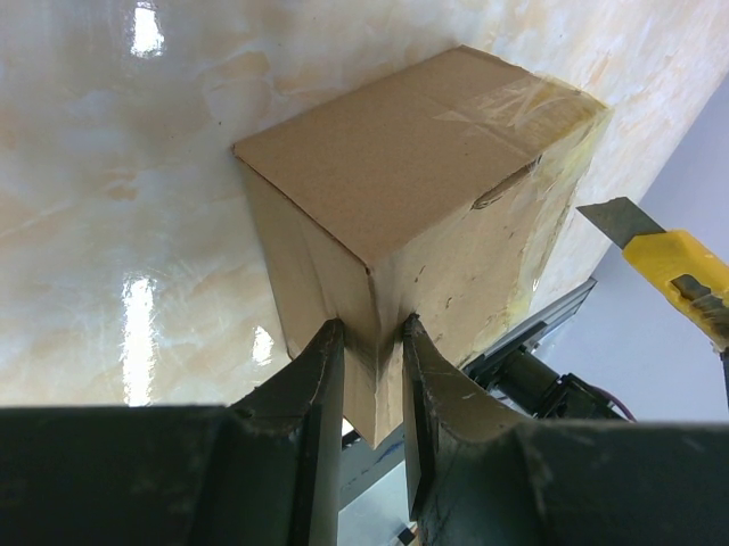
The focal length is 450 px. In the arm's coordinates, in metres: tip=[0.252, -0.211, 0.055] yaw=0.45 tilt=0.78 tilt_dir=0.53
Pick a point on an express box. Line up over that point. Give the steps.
Express box: at (416, 188)
Spot straight below the gripper: (373, 330)
Offset right in the picture ≈ 0.014 m
Offset up in the picture ≈ 0.052 m
Picture right, in the arm's axes = (cos(yaw), sin(yaw)) = (cos(0.45), sin(0.45)) = (0.900, 0.435)
Picture up, in the arm's axes = (-sin(yaw), cos(yaw)) = (-0.435, 0.900)
Move = offset right × picture right + offset up × picture up = 0.014 × (0.900, 0.435) + 0.052 × (-0.435, 0.900) = (-0.010, 0.053) m
Goal = tip + move = (0.252, -0.211) + (-0.010, 0.053) = (0.242, -0.158) m
Distance to move = √((-0.010)² + 0.053²) = 0.054 m
Lined up before the move (within 0.02 m)? 0.054 ≥ 0.02, so no
